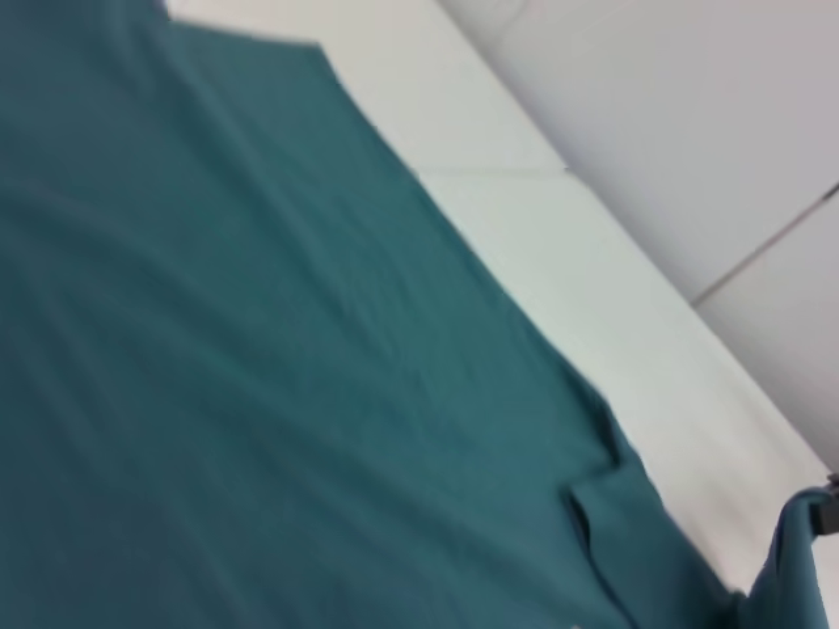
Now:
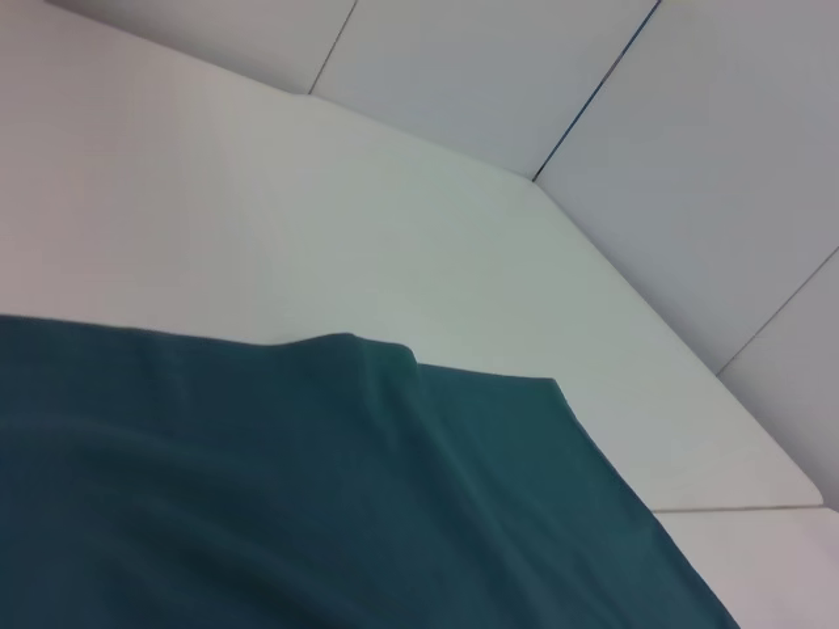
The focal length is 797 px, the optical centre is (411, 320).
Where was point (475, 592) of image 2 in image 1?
[242, 225]
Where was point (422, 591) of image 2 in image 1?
[191, 223]
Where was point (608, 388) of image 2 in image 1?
[376, 64]
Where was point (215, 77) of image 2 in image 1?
out of view
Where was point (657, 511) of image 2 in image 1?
[420, 167]
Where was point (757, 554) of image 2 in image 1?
[500, 206]
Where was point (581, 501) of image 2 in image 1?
[345, 158]
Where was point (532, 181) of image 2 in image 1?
out of view
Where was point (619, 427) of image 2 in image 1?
[385, 99]
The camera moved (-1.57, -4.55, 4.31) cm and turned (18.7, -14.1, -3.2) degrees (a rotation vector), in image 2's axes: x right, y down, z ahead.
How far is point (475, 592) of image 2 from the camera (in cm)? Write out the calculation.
Match in image 1: (242, 225)
Lens distortion: small
Corrected for the turn = (242, 225) rotated by (-18.7, 14.1, 3.2) degrees = (439, 485)
Shift in y = 485 - 592 = -107 px
Pixels from centre = 485 - 320 = 165 px
Depth = (focal length * move down - pixels from centre * move ahead) / shift = (797 * (-4.55) - 165 * 4.31) / (-107) = (-3626.35 - 711.15) / (-107) = -4337.5 / (-107) = 40.5 cm
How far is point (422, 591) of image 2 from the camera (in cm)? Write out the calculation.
Match in image 1: (191, 223)
Lens distortion: small
Corrected for the turn = (191, 223) rotated by (-18.7, 14.1, 3.2) degrees = (391, 479)
Shift in y = 479 - 591 = -112 px
Pixels from centre = 479 - 320 = 159 px
Depth = (focal length * move down - pixels from centre * move ahead) / shift = (797 * (-4.55) - 159 * 4.31) / (-112) = (-3626.35 - 685.29) / (-112) = -4311.64 / (-112) = 38.5 cm
